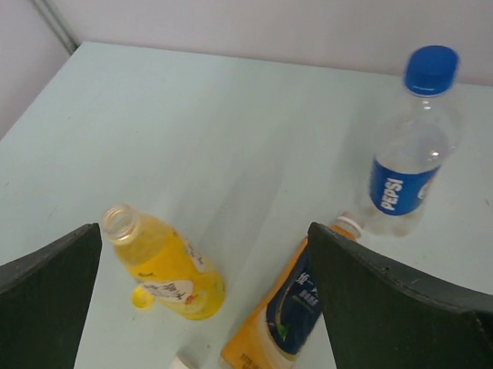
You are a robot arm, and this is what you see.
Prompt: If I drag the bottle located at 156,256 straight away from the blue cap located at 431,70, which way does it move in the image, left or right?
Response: left

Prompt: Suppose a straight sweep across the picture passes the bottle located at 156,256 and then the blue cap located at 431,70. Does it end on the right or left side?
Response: right

